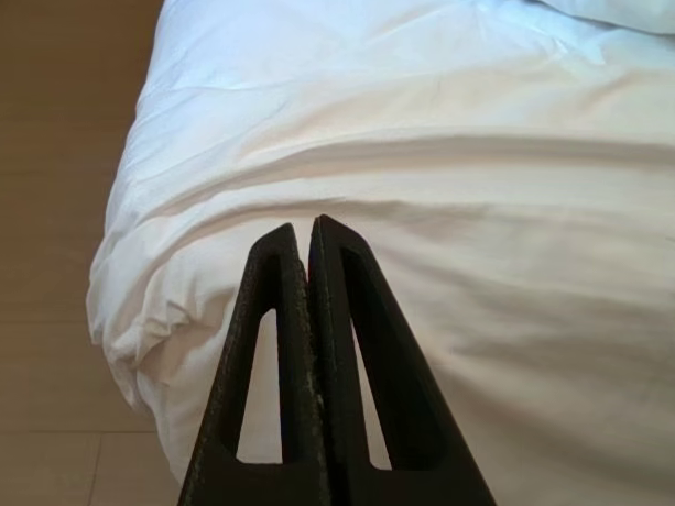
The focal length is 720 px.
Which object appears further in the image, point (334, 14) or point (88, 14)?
point (88, 14)

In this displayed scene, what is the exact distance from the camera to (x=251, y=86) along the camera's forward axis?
0.45 meters

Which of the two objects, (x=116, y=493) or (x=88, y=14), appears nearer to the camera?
(x=116, y=493)

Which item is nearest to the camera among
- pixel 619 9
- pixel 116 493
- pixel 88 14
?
pixel 619 9

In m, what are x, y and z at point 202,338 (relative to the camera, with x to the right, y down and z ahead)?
(-0.074, 0.047, 0.384)

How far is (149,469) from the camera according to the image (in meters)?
0.86

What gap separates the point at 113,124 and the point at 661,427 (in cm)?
124.2

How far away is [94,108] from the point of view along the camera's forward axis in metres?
1.46

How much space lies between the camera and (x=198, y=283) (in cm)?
36.7

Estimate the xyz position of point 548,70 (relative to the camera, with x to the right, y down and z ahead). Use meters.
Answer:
(0.124, -0.109, 0.455)

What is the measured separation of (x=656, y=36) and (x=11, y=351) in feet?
2.87

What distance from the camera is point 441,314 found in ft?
1.25

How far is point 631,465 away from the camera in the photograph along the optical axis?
17.13 inches

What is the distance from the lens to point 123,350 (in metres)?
0.39

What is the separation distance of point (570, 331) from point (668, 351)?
0.05m

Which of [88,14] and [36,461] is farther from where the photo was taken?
[88,14]

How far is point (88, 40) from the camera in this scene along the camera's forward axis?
5.510ft

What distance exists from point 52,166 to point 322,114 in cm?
104.4

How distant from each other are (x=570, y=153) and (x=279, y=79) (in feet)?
0.58

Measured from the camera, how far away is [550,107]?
0.42 metres

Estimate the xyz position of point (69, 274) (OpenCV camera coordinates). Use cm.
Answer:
(-42.8, 3.4, 110.1)

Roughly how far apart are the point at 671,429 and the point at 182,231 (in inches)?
11.37

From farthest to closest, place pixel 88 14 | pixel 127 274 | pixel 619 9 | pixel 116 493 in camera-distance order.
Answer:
pixel 88 14 → pixel 116 493 → pixel 619 9 → pixel 127 274
